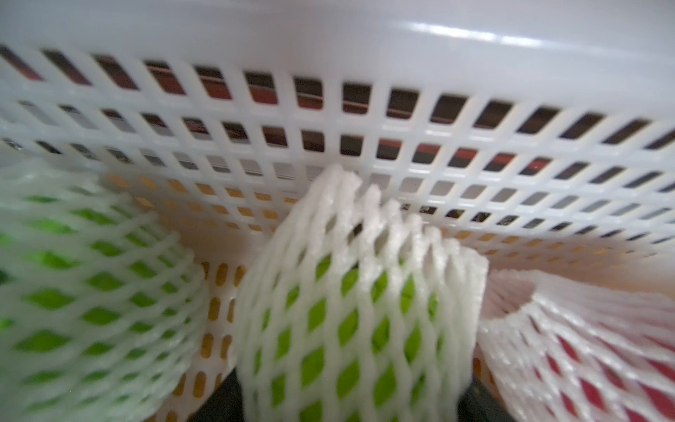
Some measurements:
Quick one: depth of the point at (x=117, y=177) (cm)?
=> 8.0 cm.
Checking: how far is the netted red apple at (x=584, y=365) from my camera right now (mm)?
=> 68 mm.
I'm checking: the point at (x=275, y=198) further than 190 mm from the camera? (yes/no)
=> No.
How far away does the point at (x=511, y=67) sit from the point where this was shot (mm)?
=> 45 mm.
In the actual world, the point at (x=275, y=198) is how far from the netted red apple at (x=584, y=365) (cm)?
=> 10.8 cm.
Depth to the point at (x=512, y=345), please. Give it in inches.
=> 3.2 in.
